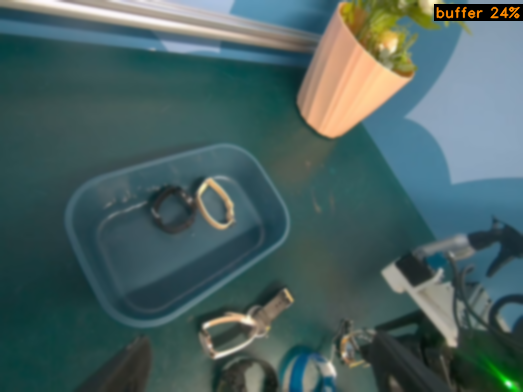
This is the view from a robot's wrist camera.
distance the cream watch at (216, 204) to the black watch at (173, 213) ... 6.4 centimetres
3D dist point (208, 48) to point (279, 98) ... 17.8 centimetres
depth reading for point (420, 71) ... 55.3 centimetres
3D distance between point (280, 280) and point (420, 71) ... 58.8 centimetres
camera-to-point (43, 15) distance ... 33.0 centimetres
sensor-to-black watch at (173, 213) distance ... 30.5 centimetres
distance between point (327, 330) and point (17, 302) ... 37.8 centimetres
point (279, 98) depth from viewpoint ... 52.3 centimetres
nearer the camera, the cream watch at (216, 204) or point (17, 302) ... point (17, 302)
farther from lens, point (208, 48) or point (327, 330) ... point (208, 48)
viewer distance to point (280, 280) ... 33.7 centimetres
